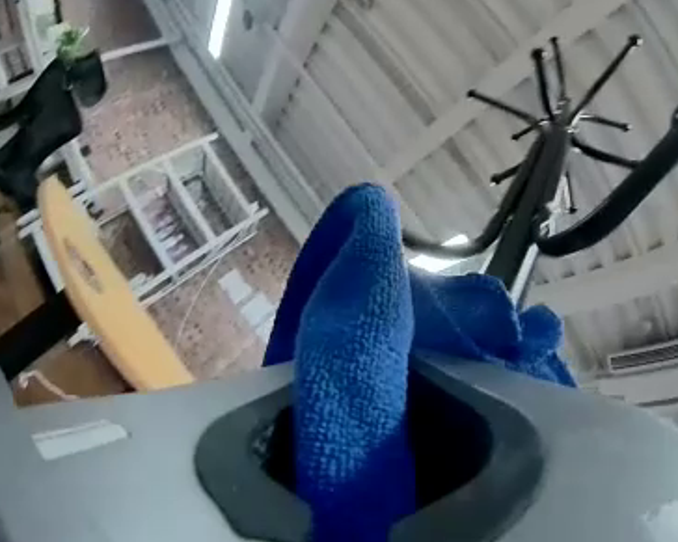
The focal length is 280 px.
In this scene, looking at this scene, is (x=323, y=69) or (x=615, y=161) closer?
(x=615, y=161)

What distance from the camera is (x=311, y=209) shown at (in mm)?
3349

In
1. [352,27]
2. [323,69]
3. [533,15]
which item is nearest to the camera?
[533,15]

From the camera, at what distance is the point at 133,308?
1053 mm

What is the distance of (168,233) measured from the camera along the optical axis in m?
2.421

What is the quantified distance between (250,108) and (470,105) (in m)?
2.604

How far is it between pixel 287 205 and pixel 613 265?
3.499 m

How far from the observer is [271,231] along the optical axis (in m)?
3.414

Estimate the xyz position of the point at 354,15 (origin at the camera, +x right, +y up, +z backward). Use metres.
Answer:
(0.065, 2.163, -1.801)

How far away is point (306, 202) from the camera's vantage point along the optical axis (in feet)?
10.994

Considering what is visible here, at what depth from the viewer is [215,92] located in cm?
331.9

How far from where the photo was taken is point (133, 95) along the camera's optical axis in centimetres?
282.9

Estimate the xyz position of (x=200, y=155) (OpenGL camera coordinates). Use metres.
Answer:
(-1.603, 1.230, -2.891)

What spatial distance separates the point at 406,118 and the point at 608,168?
5.475ft

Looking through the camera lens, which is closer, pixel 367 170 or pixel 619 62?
pixel 619 62

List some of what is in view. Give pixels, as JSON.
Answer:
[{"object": "cloth", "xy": [347, 352]}]

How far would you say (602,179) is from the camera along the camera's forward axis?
136.0 centimetres

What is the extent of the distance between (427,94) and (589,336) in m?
2.805
